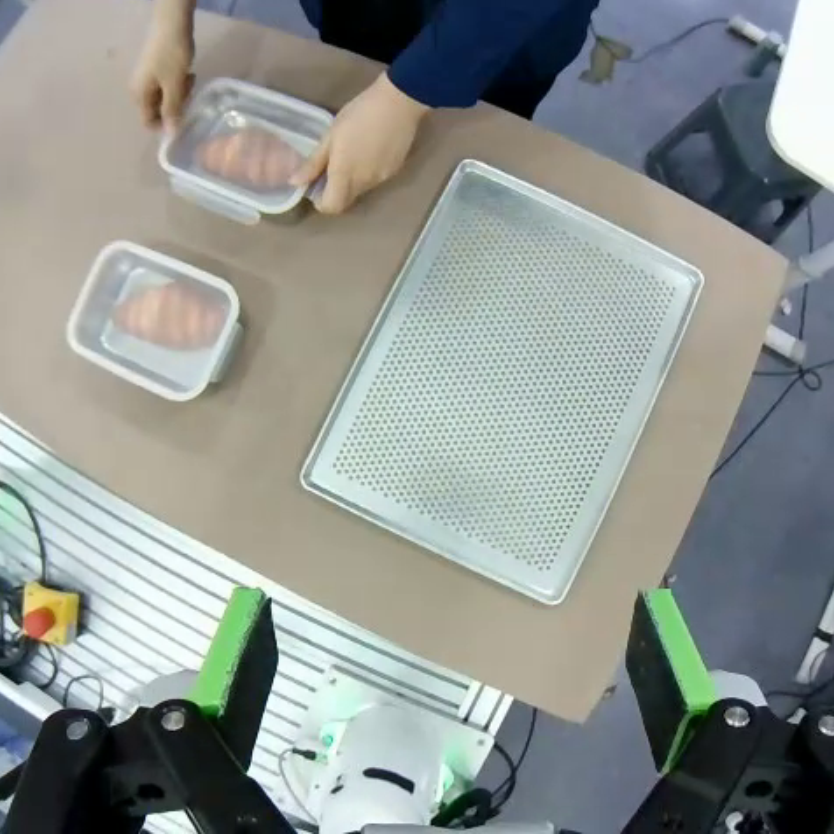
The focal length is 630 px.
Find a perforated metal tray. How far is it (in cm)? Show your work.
Pixel: (501, 381)
Opposite edges: (426, 547), (592, 214)
Apparent size = √((592 − 426)² + (547 − 214)²) = 372 px
Real size ≈ 40.8 cm
Depth = focal length × real size / apparent size = 630 × 40.8 / 372 = 69.1 cm
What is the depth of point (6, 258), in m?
0.673
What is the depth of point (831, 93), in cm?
69.1
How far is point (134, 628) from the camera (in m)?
0.787
